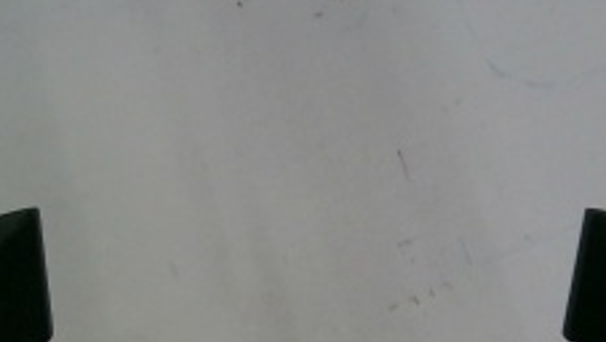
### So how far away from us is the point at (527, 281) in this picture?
about 11.5 inches

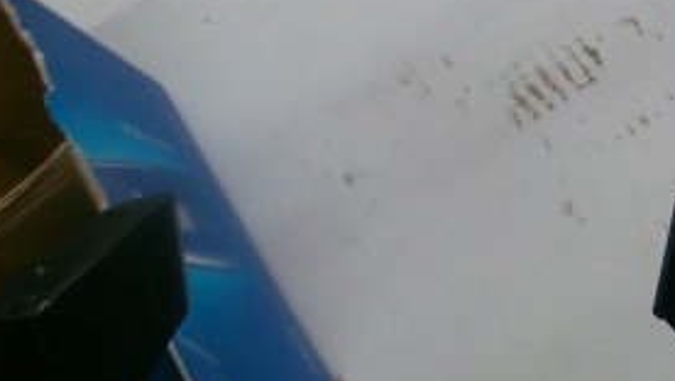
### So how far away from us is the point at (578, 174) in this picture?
about 13.2 inches

